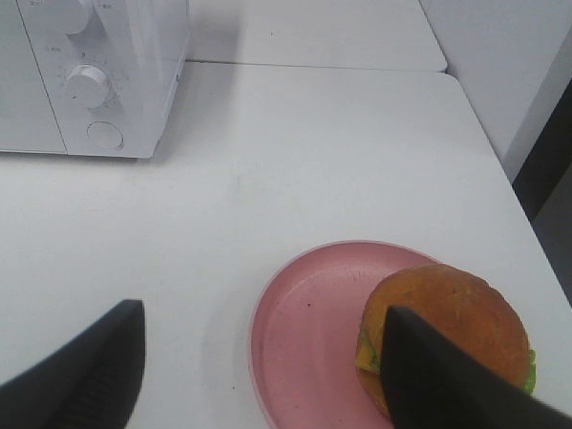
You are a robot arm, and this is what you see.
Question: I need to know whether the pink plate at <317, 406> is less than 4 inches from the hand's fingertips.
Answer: No

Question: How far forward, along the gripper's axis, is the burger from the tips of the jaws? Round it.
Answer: Around 6 inches

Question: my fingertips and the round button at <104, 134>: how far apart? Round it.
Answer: Around 17 inches

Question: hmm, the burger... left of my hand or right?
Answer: Right

